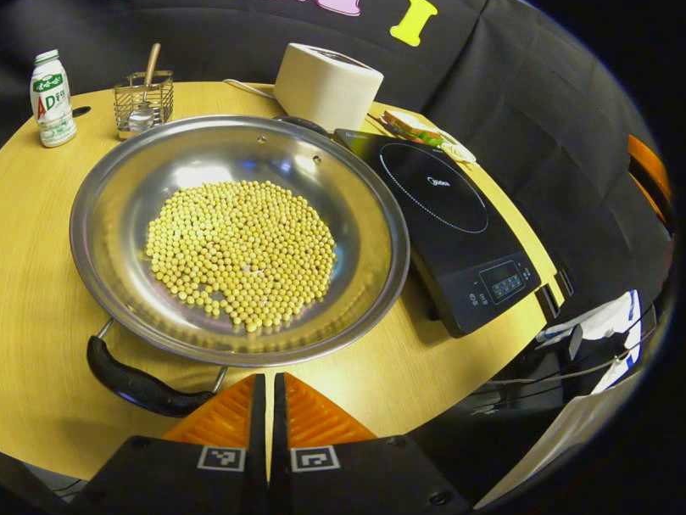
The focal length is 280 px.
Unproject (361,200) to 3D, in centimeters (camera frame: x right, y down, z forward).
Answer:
(2.1, -6.5, 27.5)

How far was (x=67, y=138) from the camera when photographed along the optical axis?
21.1 centimetres

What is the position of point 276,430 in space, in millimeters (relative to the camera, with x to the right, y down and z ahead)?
(-19, 75, 81)

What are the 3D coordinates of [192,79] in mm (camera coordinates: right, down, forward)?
(-345, -529, 473)

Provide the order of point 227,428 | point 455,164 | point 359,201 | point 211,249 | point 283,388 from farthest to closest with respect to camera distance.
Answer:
point 455,164, point 359,201, point 211,249, point 283,388, point 227,428

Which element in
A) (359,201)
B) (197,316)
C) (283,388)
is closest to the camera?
(283,388)

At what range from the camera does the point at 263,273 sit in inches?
8.89

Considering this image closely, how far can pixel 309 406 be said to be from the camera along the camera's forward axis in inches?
4.02

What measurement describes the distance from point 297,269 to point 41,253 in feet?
0.869

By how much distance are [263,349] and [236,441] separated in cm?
9.9

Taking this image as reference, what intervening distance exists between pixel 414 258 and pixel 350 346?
0.120m

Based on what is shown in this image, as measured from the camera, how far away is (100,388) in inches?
4.63

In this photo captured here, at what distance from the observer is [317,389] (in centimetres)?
20.2

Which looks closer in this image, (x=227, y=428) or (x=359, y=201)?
(x=227, y=428)

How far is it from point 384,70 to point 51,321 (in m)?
0.944

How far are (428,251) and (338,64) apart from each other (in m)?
0.332

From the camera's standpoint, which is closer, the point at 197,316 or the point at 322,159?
the point at 197,316

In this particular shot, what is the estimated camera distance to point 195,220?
0.226 m

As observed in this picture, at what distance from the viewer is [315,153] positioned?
0.283m

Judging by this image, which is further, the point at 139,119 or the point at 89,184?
the point at 139,119

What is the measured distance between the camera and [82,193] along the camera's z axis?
0.412 ft

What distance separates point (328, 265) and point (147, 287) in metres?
0.163

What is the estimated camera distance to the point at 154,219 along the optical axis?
8.11 inches
